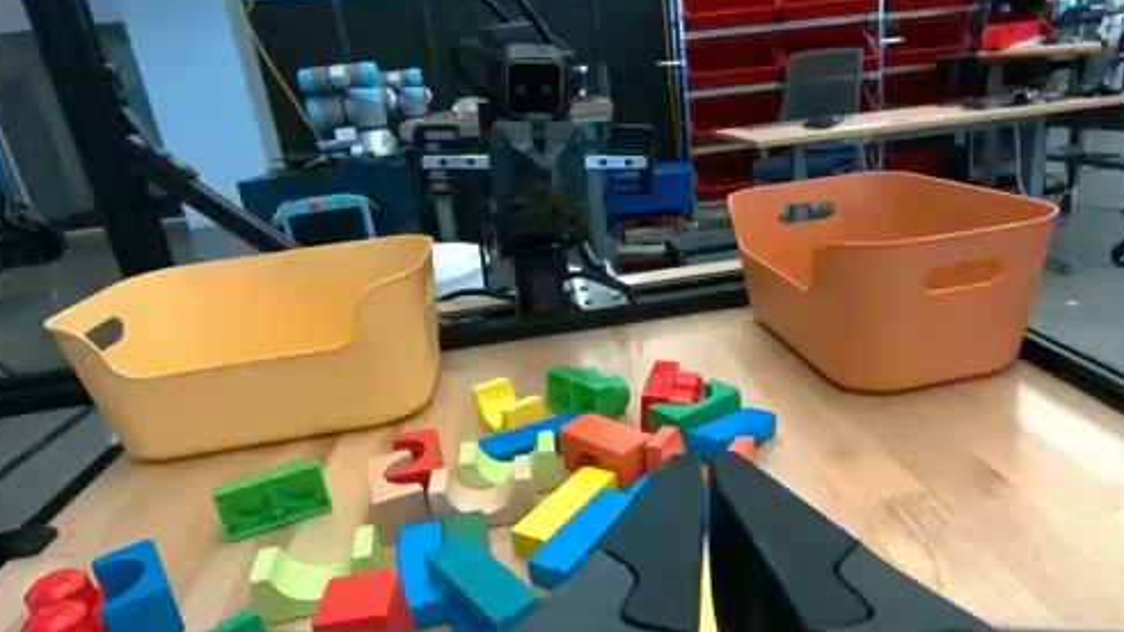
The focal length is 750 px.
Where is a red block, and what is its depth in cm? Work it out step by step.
Pixel: (362, 603)
Endpoints: (321, 601), (404, 601)
Size in the image = 404 − 321 = 83 px
Actual size ≈ 3.2 cm
Depth = focal length × actual size ÷ size in the image = 750 × 3.2 ÷ 83 = 28.9 cm
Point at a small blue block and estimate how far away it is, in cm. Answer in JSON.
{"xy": [420, 541], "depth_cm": 40.8}
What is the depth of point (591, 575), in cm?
6.9
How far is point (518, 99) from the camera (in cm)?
57.1
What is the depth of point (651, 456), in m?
0.45
